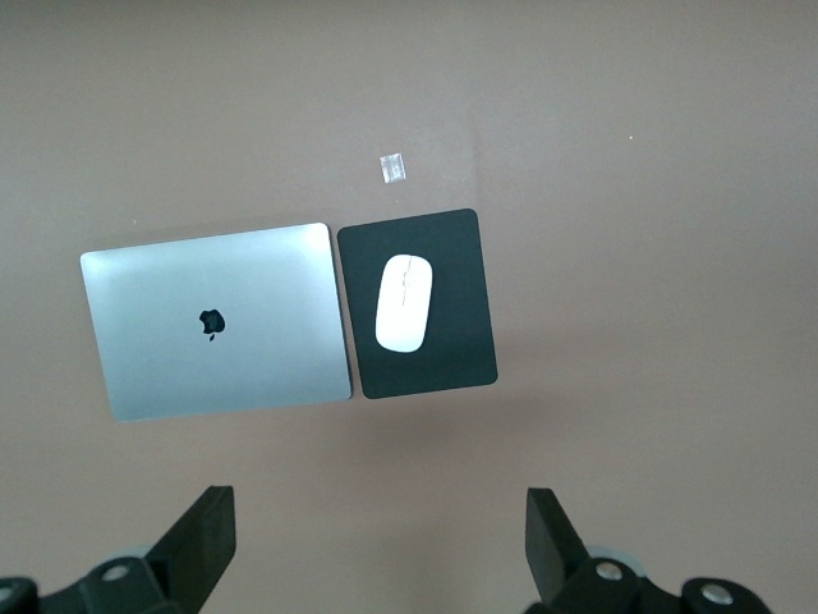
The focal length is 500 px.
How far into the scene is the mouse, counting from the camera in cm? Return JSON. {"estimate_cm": 57.0}
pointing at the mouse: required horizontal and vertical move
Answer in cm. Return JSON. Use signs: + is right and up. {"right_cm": 0.1, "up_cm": 3.7}
